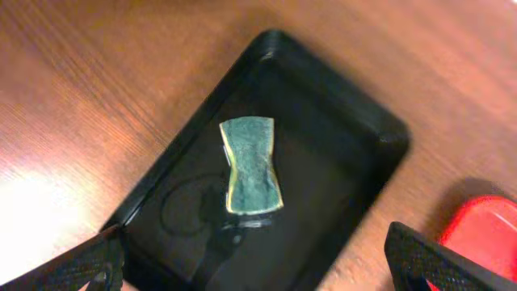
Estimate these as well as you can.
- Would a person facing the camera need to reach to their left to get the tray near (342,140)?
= yes
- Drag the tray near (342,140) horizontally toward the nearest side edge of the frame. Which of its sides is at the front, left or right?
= right
